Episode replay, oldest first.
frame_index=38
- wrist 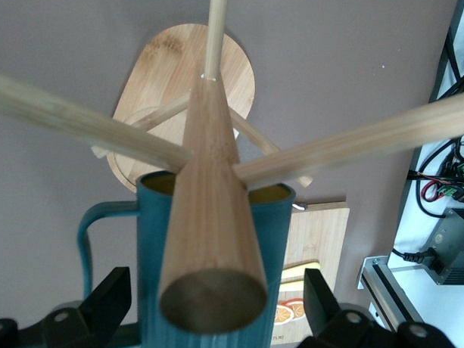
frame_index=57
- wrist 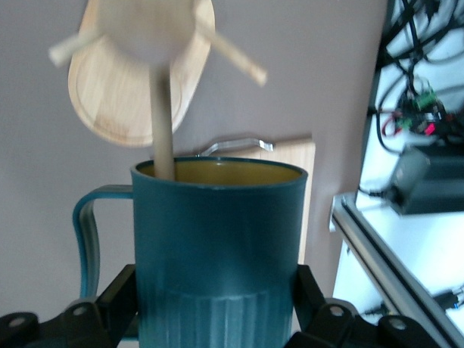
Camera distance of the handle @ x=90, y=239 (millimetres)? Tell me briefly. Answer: That's 154 mm.
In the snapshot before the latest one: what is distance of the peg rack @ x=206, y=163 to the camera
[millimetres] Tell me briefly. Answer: The peg rack @ x=206, y=163 sits about 94 mm away.
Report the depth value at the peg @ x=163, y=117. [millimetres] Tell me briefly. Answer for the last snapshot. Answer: It's roughly 134 mm from the lens.
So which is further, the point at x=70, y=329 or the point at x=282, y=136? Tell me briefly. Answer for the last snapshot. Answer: the point at x=282, y=136
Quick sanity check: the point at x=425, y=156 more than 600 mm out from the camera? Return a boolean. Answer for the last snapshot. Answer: False
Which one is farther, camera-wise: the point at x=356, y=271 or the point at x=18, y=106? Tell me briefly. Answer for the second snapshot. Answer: That's the point at x=356, y=271.
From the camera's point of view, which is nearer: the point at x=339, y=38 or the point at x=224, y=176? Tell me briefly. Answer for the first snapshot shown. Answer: the point at x=224, y=176
